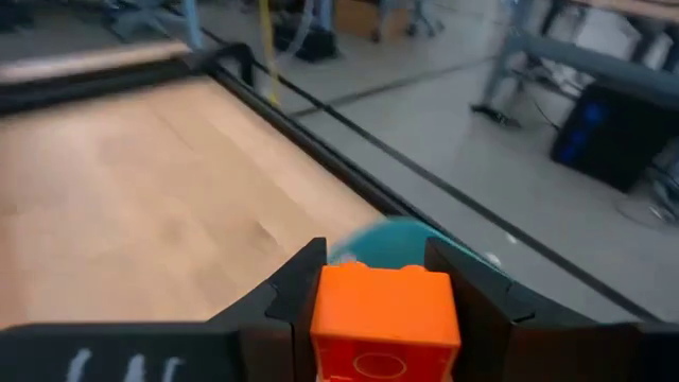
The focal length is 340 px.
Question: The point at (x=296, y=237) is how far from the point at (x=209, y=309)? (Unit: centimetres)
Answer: ~10.1 centimetres.

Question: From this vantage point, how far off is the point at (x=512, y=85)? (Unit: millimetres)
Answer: ~2740 millimetres.

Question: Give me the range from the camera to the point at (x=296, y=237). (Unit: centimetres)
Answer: ~33.6 centimetres.

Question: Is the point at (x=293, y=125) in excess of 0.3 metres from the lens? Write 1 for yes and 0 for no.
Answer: 1

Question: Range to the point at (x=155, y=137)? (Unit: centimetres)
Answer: ~43.6 centimetres.

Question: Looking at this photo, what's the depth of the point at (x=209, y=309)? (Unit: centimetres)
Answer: ~27.3 centimetres.

